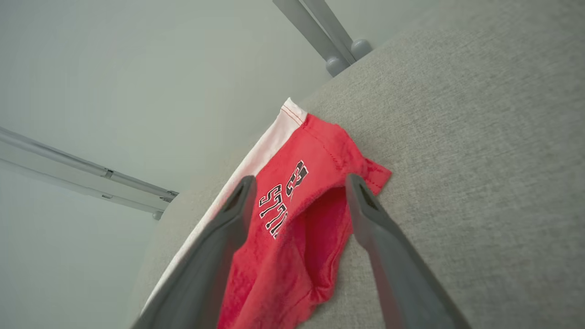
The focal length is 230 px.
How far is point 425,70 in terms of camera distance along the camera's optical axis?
171 mm

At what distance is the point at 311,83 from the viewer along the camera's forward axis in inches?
23.46

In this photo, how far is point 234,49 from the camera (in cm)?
52.9

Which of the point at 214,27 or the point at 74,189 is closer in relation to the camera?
the point at 214,27

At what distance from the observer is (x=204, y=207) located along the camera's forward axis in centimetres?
34.7

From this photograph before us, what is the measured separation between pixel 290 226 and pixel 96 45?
0.695m

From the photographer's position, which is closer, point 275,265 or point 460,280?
point 460,280

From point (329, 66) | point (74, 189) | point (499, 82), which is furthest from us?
point (74, 189)

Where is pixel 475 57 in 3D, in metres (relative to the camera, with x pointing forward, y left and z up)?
(0.145, -0.123, 0.071)

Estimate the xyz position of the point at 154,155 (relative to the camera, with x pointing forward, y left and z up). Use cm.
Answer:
(88.7, 55.0, 2.8)

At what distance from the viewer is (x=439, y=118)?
143mm

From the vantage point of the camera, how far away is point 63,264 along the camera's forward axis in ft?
2.462

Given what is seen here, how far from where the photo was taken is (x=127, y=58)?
1.811 feet

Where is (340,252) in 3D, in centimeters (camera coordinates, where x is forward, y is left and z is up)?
(14.4, -3.1, -5.8)

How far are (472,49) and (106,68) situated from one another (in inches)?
30.33

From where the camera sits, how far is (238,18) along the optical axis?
474 millimetres

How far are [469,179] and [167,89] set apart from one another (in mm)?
712

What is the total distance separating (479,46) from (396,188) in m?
0.114

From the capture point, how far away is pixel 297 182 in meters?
0.182

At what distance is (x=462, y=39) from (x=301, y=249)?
18.9 cm

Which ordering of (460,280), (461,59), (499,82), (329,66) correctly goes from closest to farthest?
(460,280), (499,82), (461,59), (329,66)

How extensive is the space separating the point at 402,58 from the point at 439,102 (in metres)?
0.073

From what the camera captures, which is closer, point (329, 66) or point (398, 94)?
point (398, 94)
